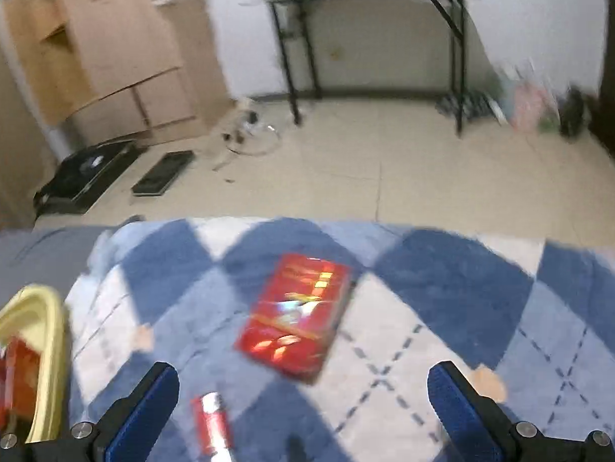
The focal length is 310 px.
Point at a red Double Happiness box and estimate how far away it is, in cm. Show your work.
Position in the image: (288, 332)
Opposite edges: (273, 366), (324, 259)
Span in pixels = sqrt((324 - 273)**2 + (366 - 259)**2) = 119 px
Physical span ~ 9.0 cm
Depth = focal length * physical span / span in pixels = 310 * 9.0 / 119 = 23.4 cm
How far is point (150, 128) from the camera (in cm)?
156.7
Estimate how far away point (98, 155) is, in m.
1.488
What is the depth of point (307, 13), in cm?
121.6
